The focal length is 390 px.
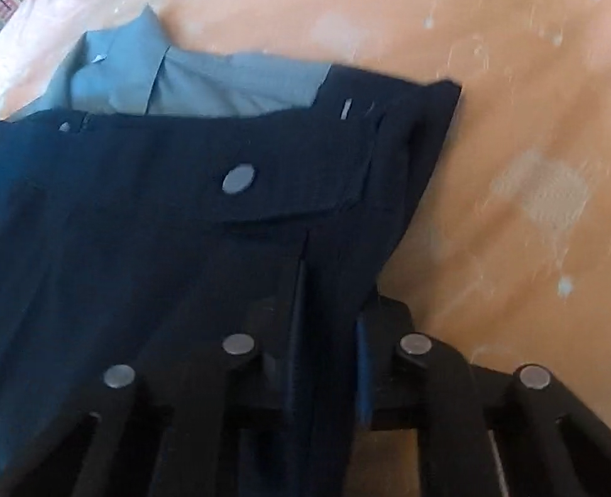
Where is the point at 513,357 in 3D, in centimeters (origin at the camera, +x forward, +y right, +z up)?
(11.6, 6.9, -4.0)

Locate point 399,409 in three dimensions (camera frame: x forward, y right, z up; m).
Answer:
(0.076, 0.019, -0.035)

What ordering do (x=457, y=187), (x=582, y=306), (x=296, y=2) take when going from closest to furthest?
(x=582, y=306)
(x=457, y=187)
(x=296, y=2)

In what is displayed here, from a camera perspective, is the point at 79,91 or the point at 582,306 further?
the point at 79,91

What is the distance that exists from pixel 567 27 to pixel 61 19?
2.481 feet

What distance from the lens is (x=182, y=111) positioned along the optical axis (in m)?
0.225

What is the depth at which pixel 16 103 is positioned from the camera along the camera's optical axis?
0.449 meters

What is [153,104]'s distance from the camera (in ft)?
0.787

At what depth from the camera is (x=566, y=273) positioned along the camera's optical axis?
11.7 cm

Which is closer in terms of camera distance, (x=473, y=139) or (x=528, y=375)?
(x=528, y=375)

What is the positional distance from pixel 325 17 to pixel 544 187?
0.177 m

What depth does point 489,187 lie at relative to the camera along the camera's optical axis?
0.460 ft

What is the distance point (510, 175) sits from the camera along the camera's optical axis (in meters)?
0.138

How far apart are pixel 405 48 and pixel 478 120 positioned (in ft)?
0.215

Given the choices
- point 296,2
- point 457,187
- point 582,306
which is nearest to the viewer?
point 582,306

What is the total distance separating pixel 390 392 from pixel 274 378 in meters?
0.025

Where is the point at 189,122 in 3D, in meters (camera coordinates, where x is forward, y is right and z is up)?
(0.207, -0.067, 0.069)

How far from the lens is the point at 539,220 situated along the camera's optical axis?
128mm

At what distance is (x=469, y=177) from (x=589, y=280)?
0.064 metres

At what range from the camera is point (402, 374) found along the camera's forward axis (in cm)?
8.2

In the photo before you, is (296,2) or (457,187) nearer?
(457,187)

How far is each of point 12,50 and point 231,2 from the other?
703 mm

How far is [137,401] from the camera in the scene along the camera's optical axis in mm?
71
